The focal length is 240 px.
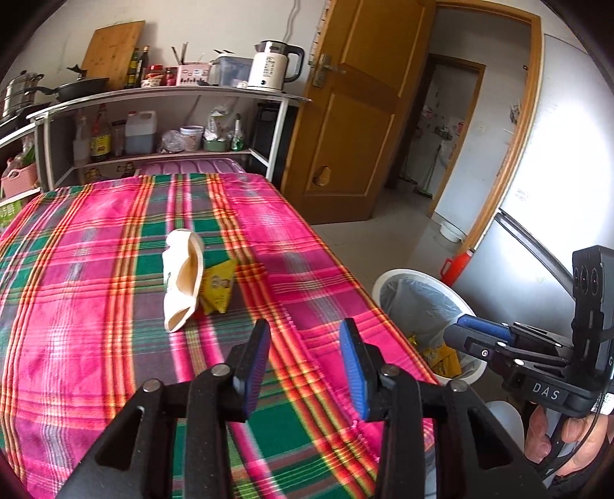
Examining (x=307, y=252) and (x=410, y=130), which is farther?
(x=410, y=130)

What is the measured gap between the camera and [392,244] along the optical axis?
1.547 m

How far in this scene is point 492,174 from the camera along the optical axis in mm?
1589

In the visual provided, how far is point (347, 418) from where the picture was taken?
0.145 m

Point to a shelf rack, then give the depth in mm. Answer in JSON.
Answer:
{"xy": [173, 92], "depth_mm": 622}

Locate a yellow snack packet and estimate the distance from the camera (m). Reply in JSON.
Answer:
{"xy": [219, 288], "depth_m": 0.190}

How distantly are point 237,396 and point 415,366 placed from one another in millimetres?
194

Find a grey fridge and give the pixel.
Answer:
[537,238]

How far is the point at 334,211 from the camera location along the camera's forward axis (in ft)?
4.792

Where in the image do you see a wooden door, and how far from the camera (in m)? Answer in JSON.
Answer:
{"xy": [357, 115], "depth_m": 1.071}

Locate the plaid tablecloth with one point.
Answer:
[96, 307]

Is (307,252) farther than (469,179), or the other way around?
(469,179)

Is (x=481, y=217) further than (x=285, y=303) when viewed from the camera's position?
Yes

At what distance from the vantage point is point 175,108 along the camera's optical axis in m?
0.898

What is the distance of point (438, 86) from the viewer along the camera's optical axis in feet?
7.030

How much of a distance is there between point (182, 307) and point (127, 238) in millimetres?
163

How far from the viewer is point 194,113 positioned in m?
0.971

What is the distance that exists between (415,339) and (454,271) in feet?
2.646

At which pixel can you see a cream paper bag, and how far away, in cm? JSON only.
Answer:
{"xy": [183, 280], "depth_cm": 15.9}

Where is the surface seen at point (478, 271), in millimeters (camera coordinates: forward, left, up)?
(609, -563, -26)

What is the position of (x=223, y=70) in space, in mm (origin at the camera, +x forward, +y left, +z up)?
(735, 351, 856)

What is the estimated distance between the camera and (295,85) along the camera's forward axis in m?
0.924

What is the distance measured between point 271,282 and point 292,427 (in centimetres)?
14.7
